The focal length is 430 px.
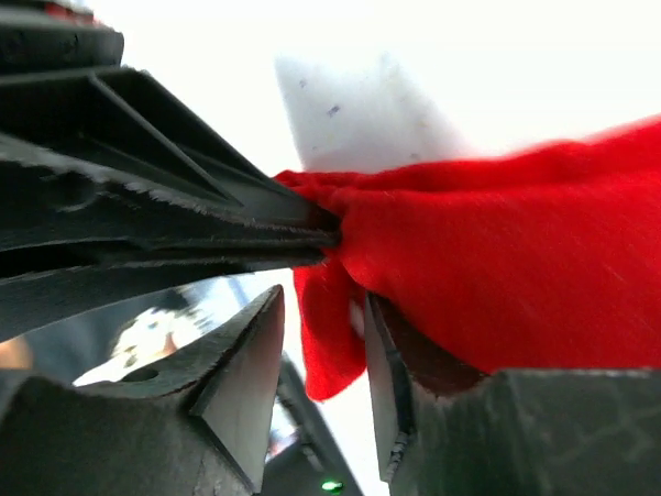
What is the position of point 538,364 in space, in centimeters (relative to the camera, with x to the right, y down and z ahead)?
(4.0, 2.3, 8.3)

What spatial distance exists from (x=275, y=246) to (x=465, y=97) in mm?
66

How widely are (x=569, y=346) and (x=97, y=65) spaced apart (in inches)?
5.22

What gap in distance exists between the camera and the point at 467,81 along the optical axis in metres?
0.082

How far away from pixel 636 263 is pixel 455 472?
43mm

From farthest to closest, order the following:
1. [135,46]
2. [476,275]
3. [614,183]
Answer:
[135,46]
[476,275]
[614,183]

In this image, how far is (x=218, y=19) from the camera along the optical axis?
0.532 feet

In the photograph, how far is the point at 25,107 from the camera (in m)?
0.091

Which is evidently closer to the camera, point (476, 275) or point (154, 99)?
point (476, 275)

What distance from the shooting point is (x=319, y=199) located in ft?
0.458

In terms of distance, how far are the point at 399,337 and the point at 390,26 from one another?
0.068m

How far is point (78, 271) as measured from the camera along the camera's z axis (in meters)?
0.093

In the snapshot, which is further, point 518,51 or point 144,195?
point 144,195

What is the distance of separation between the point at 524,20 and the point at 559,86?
0.039ft

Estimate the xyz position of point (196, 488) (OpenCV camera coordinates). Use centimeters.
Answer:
(-2.2, 4.0, 7.2)

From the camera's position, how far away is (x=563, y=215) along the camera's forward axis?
0.070 metres

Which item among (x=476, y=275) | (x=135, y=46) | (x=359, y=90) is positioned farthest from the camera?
(x=135, y=46)

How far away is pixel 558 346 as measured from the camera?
3.10 inches

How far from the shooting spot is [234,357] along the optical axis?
8.8cm

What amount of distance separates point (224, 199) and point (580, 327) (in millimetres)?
88

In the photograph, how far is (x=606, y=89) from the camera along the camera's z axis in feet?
0.202

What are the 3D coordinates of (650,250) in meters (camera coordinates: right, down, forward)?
(0.047, 0.000, 0.062)
